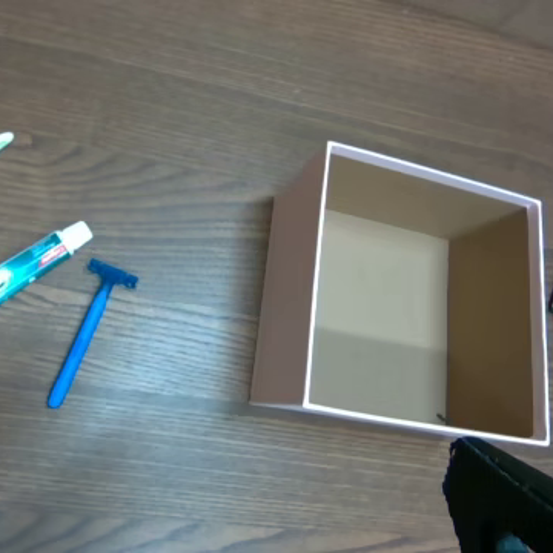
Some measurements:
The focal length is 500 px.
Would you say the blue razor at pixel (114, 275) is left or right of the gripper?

left

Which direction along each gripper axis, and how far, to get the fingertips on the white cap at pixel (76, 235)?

10 cm to the left, then 7 cm down, then 28 cm forward

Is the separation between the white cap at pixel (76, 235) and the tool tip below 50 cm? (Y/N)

Y

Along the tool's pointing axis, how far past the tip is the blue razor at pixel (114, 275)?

28 cm

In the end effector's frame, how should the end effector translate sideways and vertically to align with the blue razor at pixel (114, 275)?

7 cm to the left, then 10 cm down

